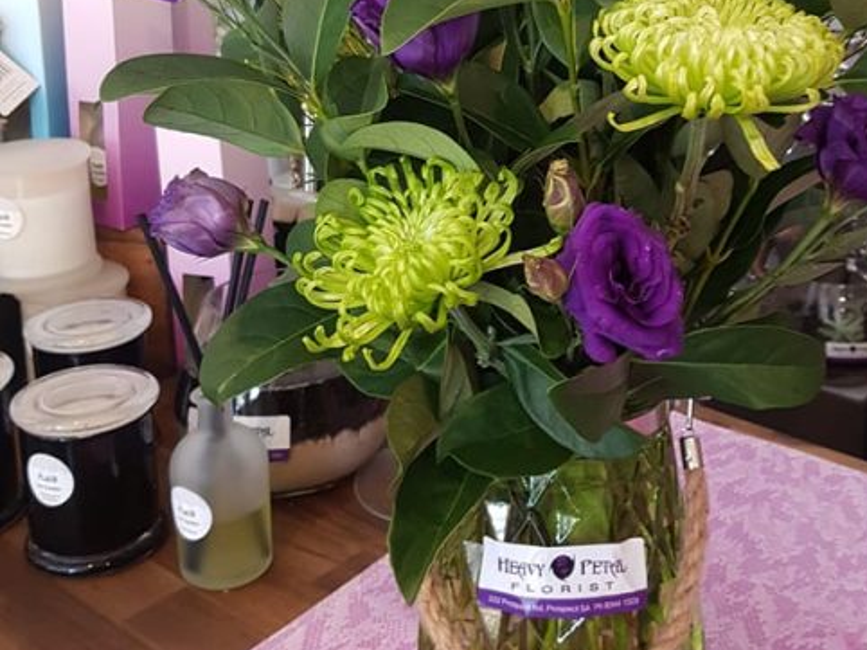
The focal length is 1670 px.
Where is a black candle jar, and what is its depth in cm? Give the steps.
Position in the image: (89, 335)
Edges: (27, 344), (148, 325)
Size in pixels = sqrt((148 - 27)^2 + (344 - 325)^2) = 122 px
Physical size: about 8.6 cm
Distance from the camera = focal length * physical size / size in pixels = 1670 * 8.6 / 122 = 117.7 cm
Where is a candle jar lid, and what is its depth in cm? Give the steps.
Position in the image: (83, 402)
Edges: (11, 415), (157, 388)
Size in pixels = sqrt((157 - 11)^2 + (415 - 388)^2) = 148 px
Physical size: about 9.7 cm
Distance from the camera = focal length * physical size / size in pixels = 1670 * 9.7 / 148 = 109.5 cm
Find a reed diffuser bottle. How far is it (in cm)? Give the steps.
Position in the image: (222, 501)
Edges: (200, 391), (227, 589)
Size in pixels = sqrt((227 - 200)^2 + (589 - 391)^2) = 200 px
Physical size: about 12.7 cm
Distance from the camera = focal length * physical size / size in pixels = 1670 * 12.7 / 200 = 106.0 cm
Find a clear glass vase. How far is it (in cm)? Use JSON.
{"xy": [567, 640], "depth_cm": 87.2}
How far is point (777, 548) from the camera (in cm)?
109.4
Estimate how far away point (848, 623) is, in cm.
102.3
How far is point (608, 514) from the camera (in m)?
0.867
